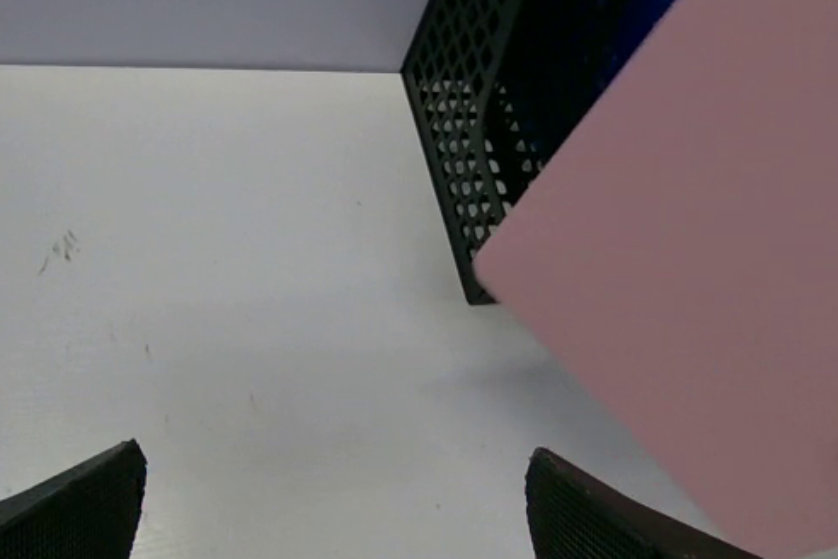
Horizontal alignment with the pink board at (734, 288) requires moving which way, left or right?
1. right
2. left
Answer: 1
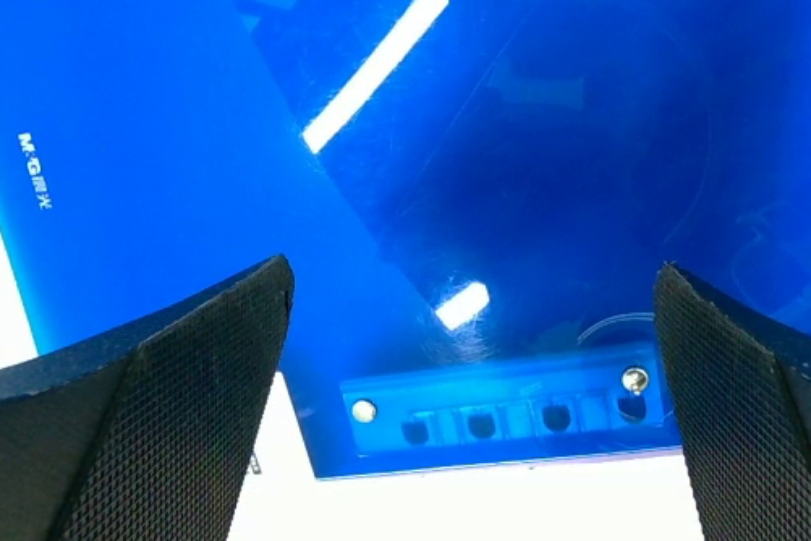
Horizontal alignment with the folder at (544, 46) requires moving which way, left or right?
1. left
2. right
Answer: 2
